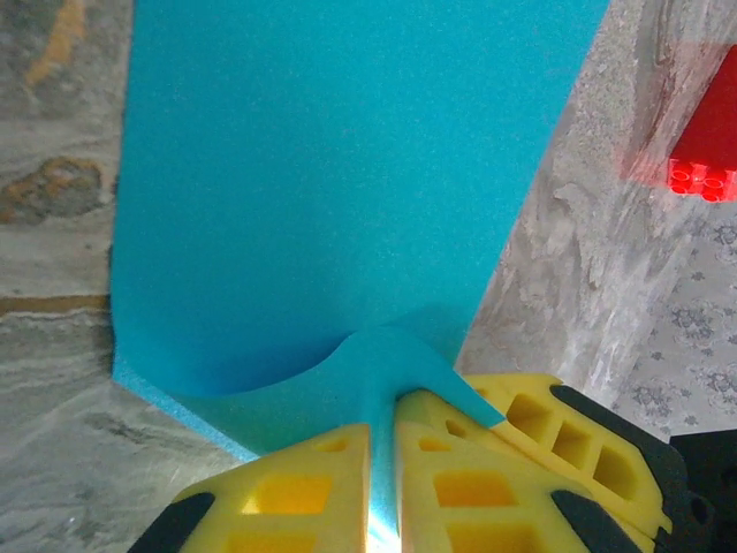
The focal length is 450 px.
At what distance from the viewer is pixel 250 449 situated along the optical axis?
0.085 m

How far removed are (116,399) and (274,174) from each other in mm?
39

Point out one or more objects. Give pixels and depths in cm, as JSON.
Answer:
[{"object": "paper", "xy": [335, 196], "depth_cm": 7.7}, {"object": "red block", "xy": [703, 151], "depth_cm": 24.1}]

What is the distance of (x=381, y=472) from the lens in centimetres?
10.7

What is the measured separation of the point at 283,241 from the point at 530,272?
0.113m

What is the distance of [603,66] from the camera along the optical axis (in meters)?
0.138

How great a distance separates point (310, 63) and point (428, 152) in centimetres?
3.3

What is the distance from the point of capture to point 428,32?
0.076 metres

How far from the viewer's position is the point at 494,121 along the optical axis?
10.2 centimetres

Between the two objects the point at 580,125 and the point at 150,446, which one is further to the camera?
the point at 580,125

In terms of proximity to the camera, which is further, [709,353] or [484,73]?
[709,353]

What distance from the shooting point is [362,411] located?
10.1 cm

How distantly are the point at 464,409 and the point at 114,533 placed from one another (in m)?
0.076

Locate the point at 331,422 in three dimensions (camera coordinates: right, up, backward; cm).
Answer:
(-0.9, -3.0, -9.2)

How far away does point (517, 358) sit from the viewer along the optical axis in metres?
0.192

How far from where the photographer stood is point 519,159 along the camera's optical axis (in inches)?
4.63

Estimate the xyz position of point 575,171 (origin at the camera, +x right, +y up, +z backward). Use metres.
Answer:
(0.069, 0.037, -0.155)

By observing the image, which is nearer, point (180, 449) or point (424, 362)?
point (180, 449)
